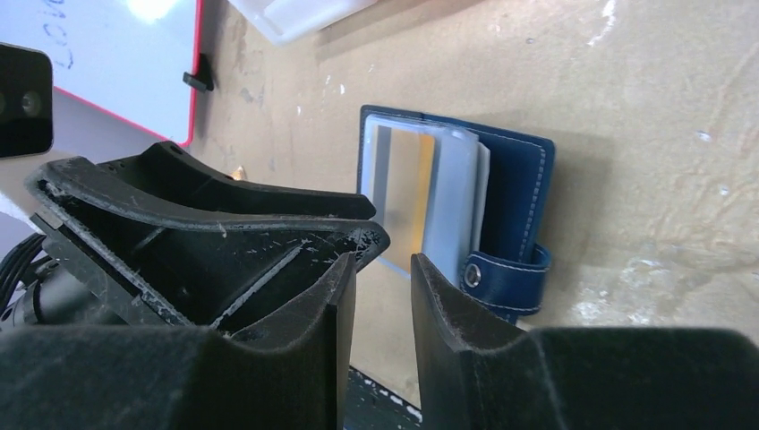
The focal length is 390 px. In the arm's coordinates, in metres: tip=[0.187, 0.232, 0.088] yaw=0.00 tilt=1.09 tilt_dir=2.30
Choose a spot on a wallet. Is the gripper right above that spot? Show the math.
Wallet: pixel (501, 270)
Going straight down, the gripper lands at: (460, 244)
Error right in the picture: about 0.026 m
Error up in the picture: about -0.005 m
Picture right, in the arm's axes = (cos(yaw), sin(yaw)) = (cos(0.00), sin(0.00)) = (1.000, 0.000)
Picture up, in the arm's axes = (-sin(yaw), cos(yaw)) = (0.000, 1.000)
Move = error right * picture right + error up * picture up = 0.026 * (1.000, 0.000) + (-0.005) * (0.000, 1.000) = (0.026, -0.005) m
Target = tip + move = (0.187, 0.232) + (0.026, -0.005) = (0.213, 0.227) m
Length of the move = sqrt(0.026^2 + (-0.005)^2) = 0.026 m
Lined up (within 0.02 m)? 0.026 >= 0.02, so no
